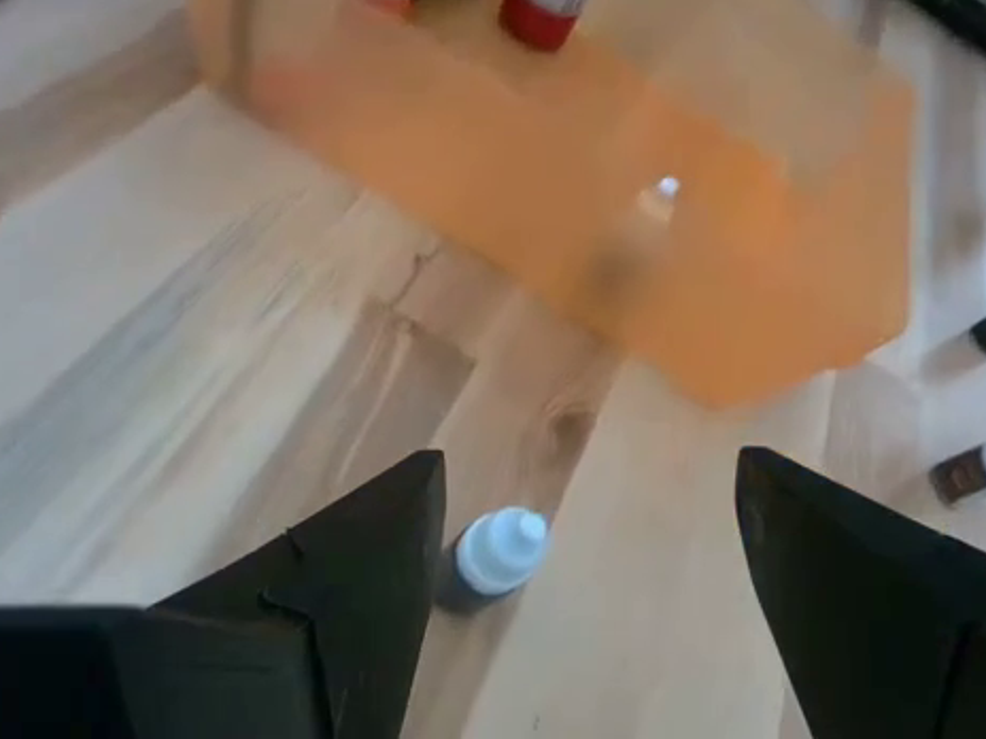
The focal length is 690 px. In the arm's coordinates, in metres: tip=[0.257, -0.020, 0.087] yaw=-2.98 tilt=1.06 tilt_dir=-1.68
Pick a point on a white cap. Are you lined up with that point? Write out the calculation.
White cap: pixel (502, 544)
Where the gripper would land if lowered vertically: (423, 632)
Gap right in the image ≈ 0.005 m
Gap up in the image ≈ 0.009 m
Image right, in the arm's axes = (cos(yaw), sin(yaw)) = (cos(-2.98), sin(-2.98)) = (-0.987, -0.161)
Image up, in the arm's axes = (-sin(yaw), cos(yaw)) = (0.161, -0.987)
Move = gap right · image right + gap up · image up = 0.005 · (-0.987, -0.161) + 0.009 · (0.161, -0.987) = (-0.003, -0.010) m
Goal = tip + move = (0.257, -0.020) + (-0.003, -0.010) = (0.254, -0.030) m
Distance to move = √((-0.003)² + (-0.010)²) = 0.010 m
Lined up (within 0.02 m)? 0.010 < 0.02, so yes
